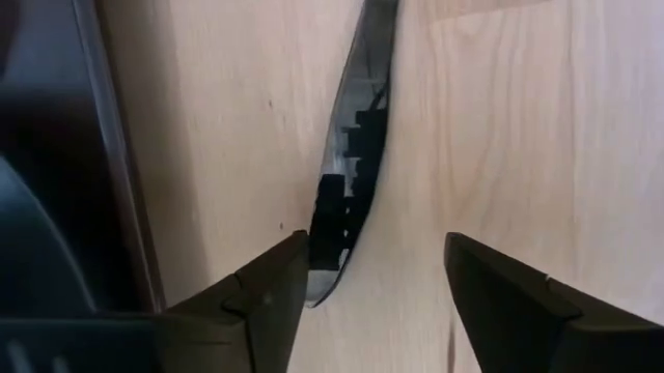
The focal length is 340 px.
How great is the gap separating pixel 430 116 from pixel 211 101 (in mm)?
85

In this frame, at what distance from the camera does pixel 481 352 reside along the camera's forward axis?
0.08 meters

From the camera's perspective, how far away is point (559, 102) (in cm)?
11.1

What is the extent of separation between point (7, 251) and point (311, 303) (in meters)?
0.14

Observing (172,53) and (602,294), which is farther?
(172,53)

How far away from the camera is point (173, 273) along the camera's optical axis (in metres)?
0.14

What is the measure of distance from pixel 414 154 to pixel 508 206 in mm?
37

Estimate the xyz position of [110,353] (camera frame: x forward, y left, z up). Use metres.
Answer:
(0.037, 0.025, -0.018)

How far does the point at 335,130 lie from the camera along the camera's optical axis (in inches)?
4.89

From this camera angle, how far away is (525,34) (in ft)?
0.36

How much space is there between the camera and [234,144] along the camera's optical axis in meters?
0.13

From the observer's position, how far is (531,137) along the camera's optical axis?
113 millimetres

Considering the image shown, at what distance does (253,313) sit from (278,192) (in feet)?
0.24

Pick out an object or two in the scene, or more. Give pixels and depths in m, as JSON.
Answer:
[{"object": "thin shiny utensil", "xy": [353, 165], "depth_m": 0.124}]

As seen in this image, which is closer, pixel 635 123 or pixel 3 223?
pixel 635 123

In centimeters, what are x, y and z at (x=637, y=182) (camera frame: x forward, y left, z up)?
(10.9, -9.9, 0.2)

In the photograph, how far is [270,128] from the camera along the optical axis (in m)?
0.13
